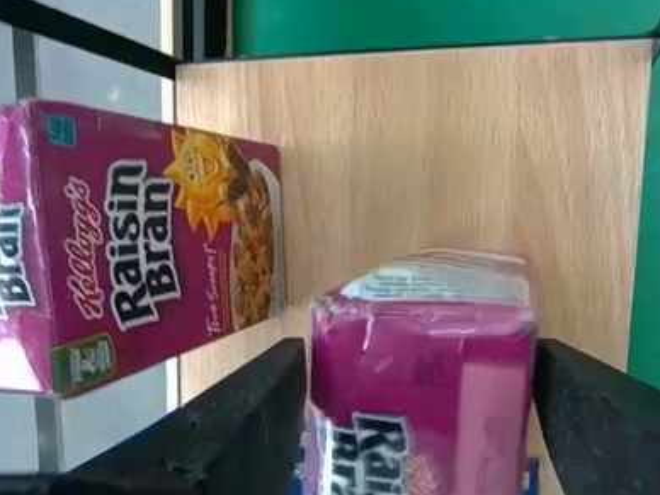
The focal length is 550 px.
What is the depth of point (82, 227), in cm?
13.8
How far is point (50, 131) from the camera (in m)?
0.129
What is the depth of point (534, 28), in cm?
23.8
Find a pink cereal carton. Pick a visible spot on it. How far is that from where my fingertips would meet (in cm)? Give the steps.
Where the fingertips would meet: pixel (421, 361), depth ≈ 11.0 cm
Pink cereal carton: pixel (99, 218), depth ≈ 14.4 cm
Forward = object depth - fingertip depth = 14.4 - 11.0 = 3.4 cm
Right of the fingertips ≈ -8.1 cm
Down from the fingertips ≈ -3.1 cm
Total distance = sqrt(forward^2 + right^2 + down^2) = sqrt(3.4^2 + (-8.1)^2 + (-3.1)^2) = 9.3 cm
